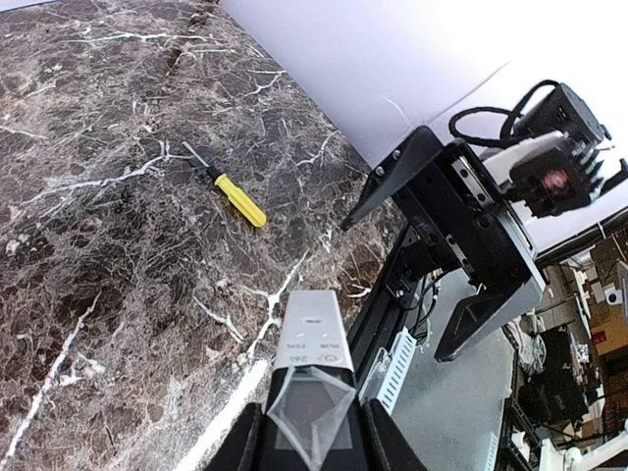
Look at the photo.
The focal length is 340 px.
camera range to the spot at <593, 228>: 56.7 centimeters
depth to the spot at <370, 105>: 70.1 centimeters
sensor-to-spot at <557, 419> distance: 246.4 centimeters
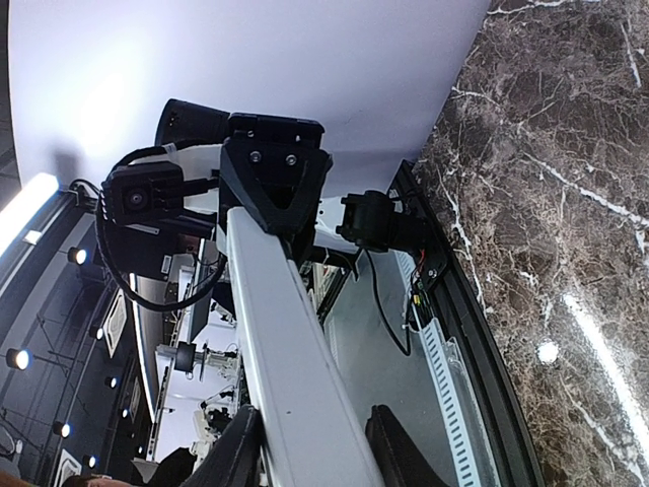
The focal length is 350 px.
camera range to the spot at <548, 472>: 23.0 centimeters
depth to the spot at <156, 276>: 91.8 centimeters
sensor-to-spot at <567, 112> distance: 30.2 centimeters
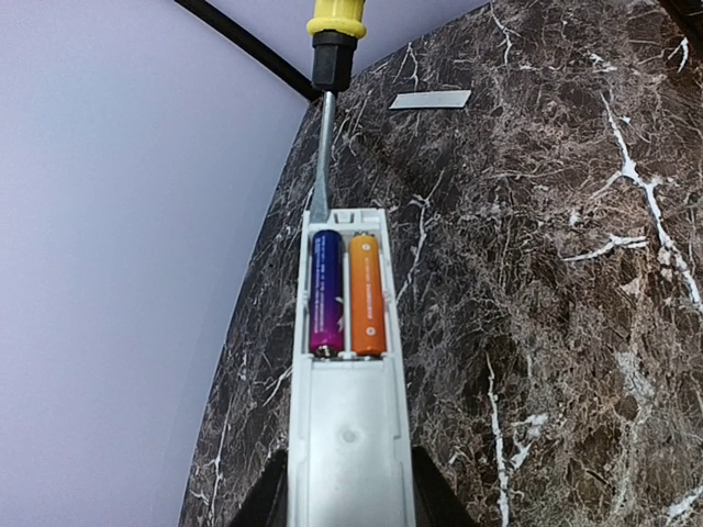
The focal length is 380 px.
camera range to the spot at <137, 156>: 57.8 centimeters
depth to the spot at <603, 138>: 26.9 centimeters
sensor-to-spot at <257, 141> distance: 75.9 centimeters
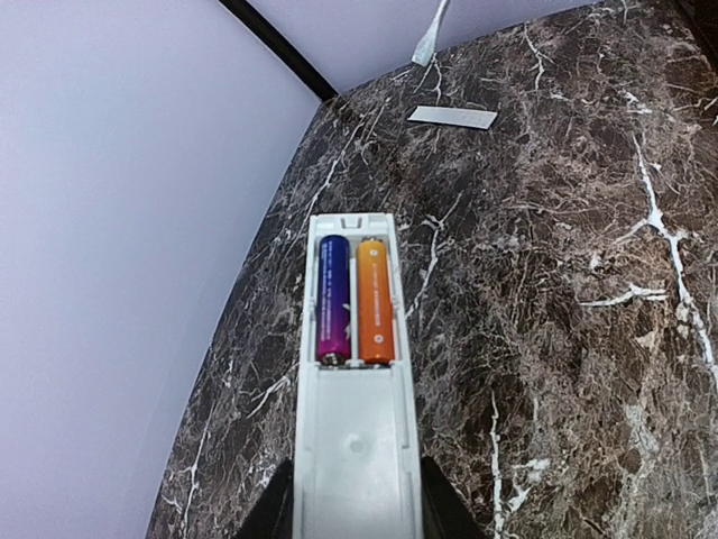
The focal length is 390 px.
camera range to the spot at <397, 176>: 48.8 centimeters
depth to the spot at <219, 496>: 40.1 centimeters
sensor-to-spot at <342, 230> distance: 12.9 centimeters
